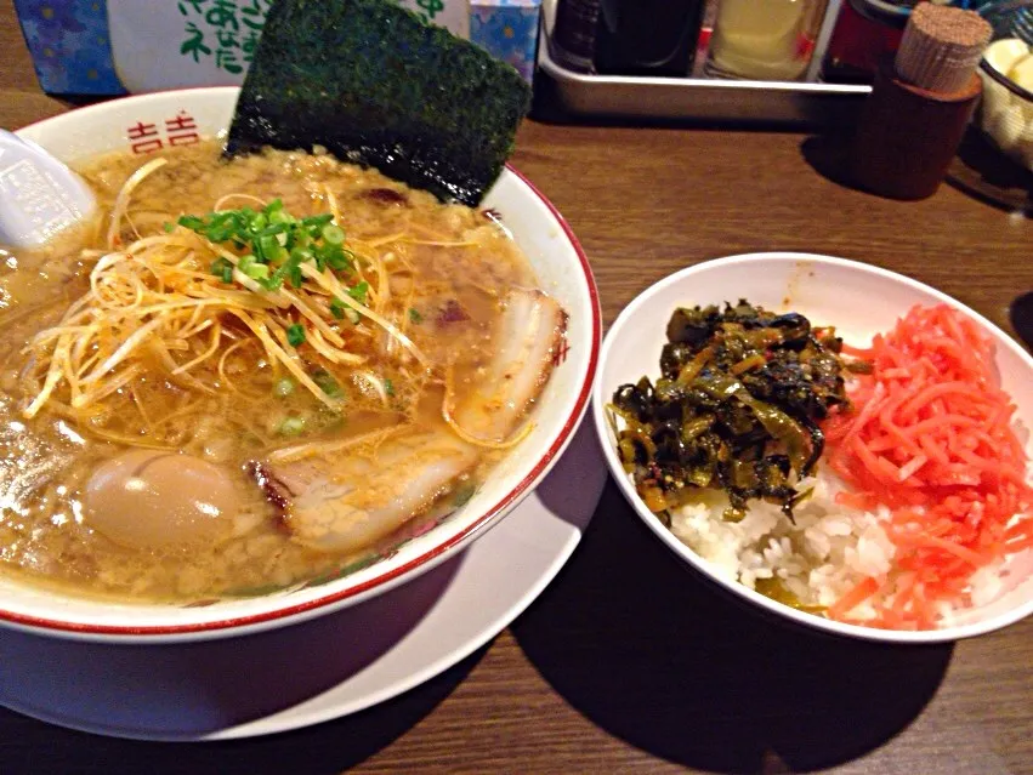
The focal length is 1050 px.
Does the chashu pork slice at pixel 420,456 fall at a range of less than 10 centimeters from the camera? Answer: no
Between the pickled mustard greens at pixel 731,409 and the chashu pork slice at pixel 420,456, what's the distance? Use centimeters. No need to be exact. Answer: 9
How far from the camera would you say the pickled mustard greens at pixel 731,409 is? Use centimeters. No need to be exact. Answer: 30
